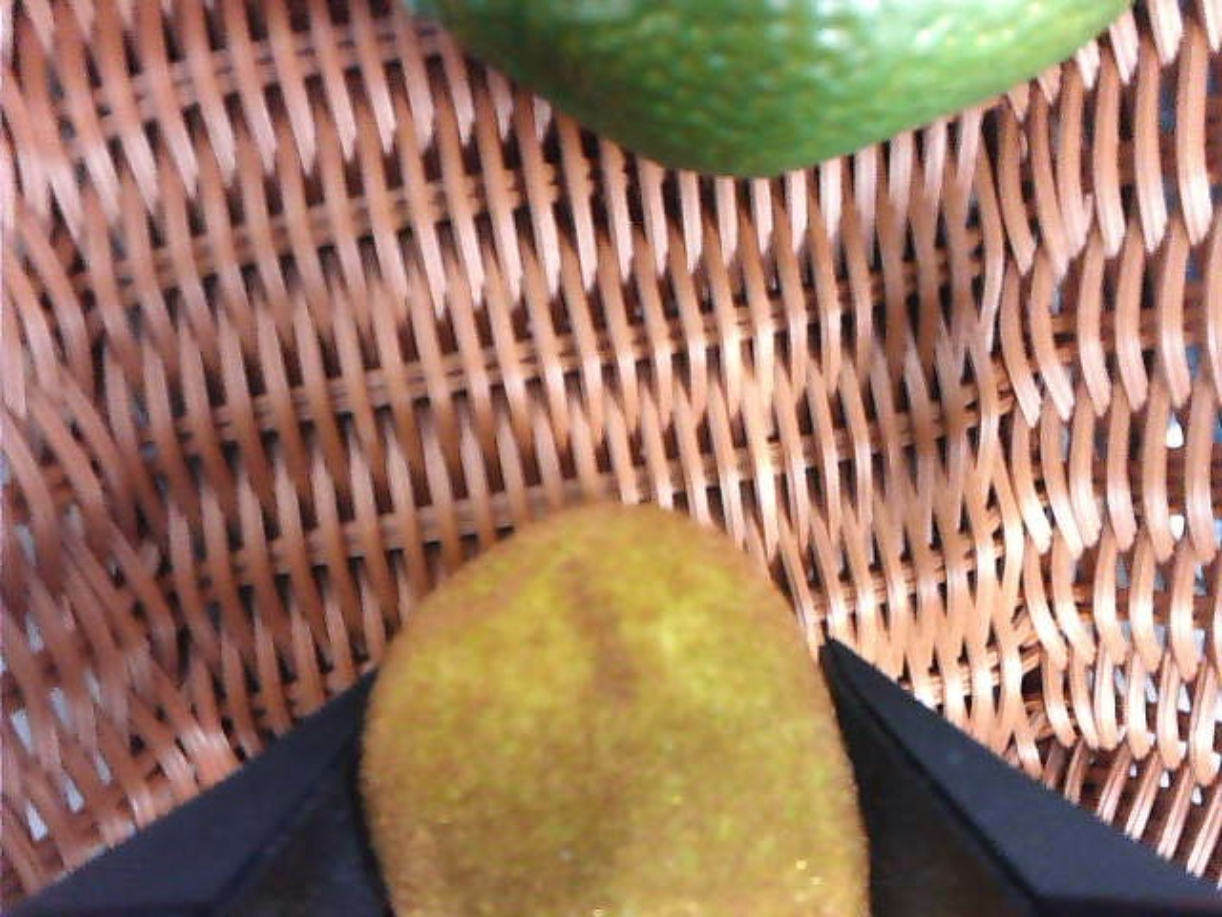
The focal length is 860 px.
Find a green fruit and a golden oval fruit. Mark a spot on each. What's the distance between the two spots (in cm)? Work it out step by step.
Green fruit: pixel (766, 67), depth ≈ 8.4 cm
Golden oval fruit: pixel (611, 738), depth ≈ 8.3 cm
Difference across the image ≈ 6.6 cm
Depth difference = 8.4 − 8.3 = 0.1 cm
Straight-line distance = √(difference across the image² + depth difference²) = √(6.6² + 0.1²) = 6.6 cm
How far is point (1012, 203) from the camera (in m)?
0.13
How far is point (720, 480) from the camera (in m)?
0.13
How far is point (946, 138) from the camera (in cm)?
12.5
